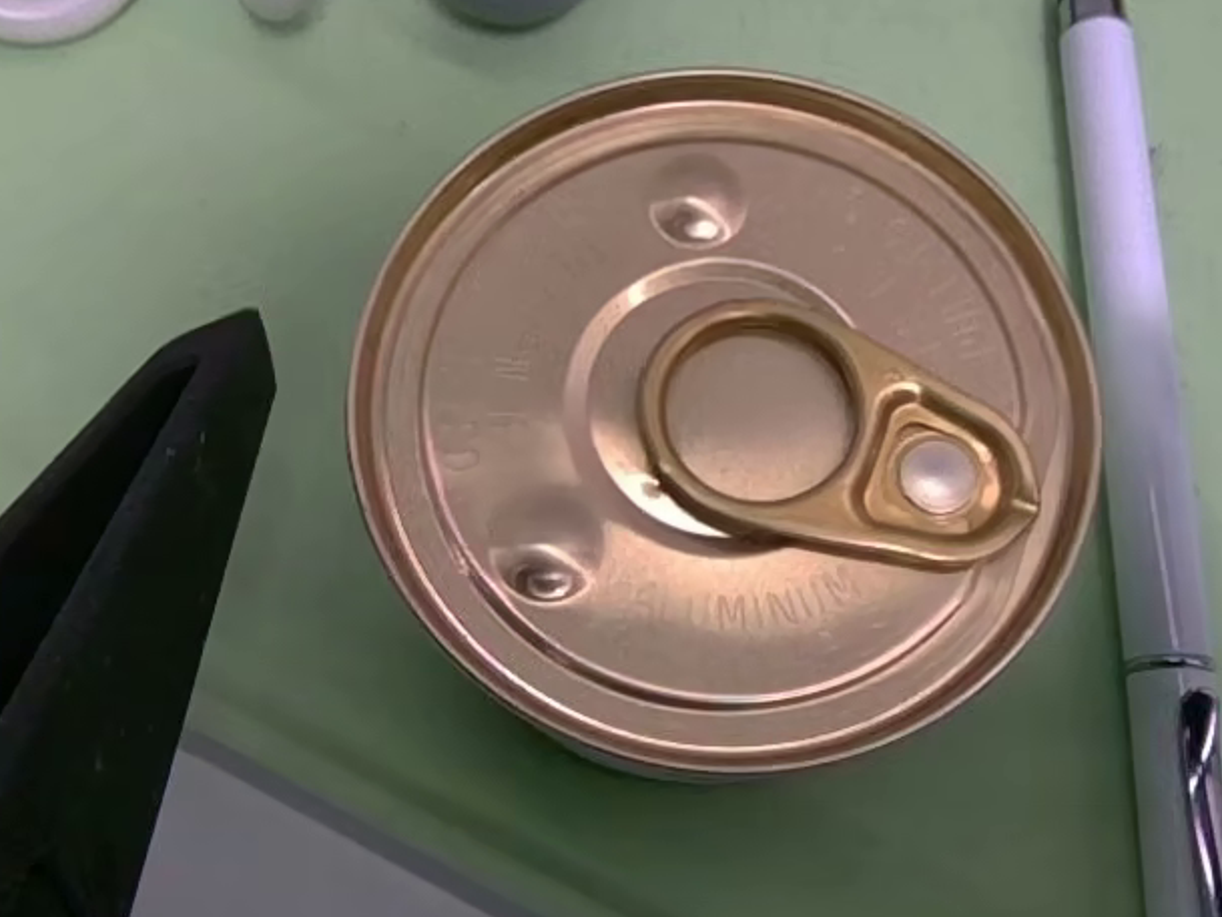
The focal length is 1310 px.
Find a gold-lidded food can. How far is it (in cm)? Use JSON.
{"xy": [729, 386], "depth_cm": 11.8}
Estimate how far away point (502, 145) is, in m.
0.122
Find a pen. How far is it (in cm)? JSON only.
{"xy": [1174, 717], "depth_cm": 13.7}
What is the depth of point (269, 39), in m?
0.169
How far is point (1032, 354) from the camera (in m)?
0.119
